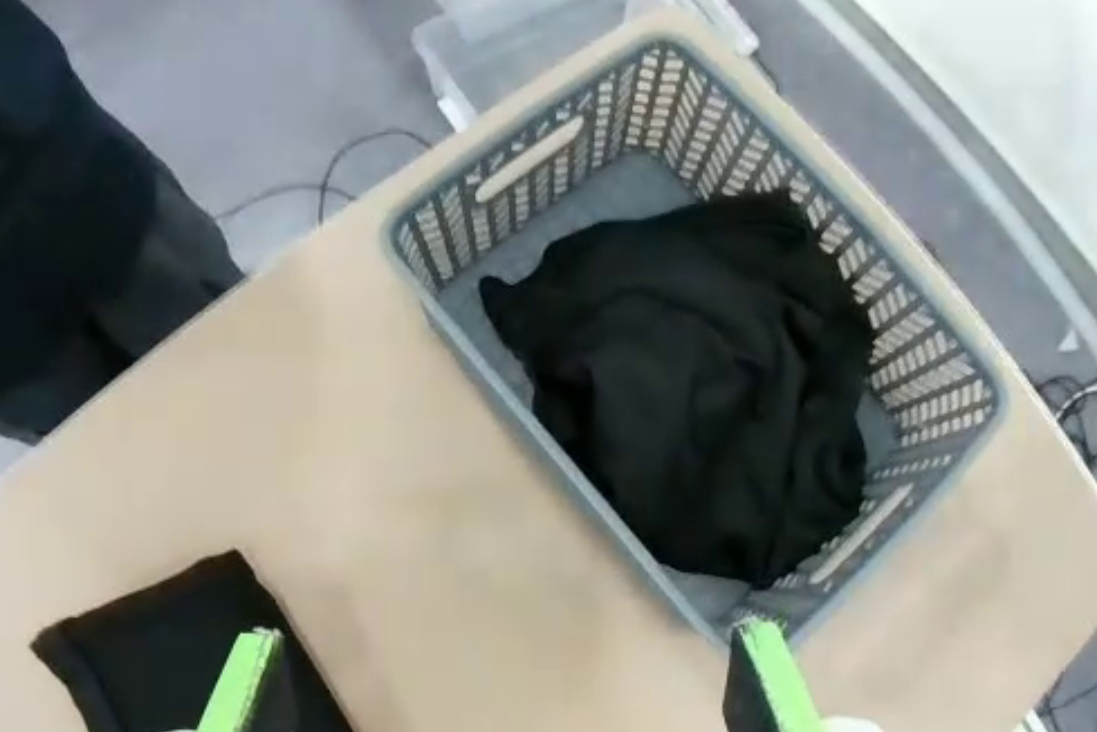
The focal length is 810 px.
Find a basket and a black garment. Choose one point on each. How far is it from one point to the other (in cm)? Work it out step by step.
Basket: at (662, 124), depth ~ 52.0 cm
Black garment: at (694, 344), depth ~ 44.0 cm
Gap across the image ~ 15.3 cm
Depth gap = 52.0 - 44.0 = 8.0 cm
Distance = sqrt(gap across the image**2 + depth gap**2) = sqrt(15.3**2 + 8.0**2) = 17.3 cm
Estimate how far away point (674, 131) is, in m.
0.51
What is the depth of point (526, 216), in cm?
53.7
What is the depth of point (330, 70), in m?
1.62
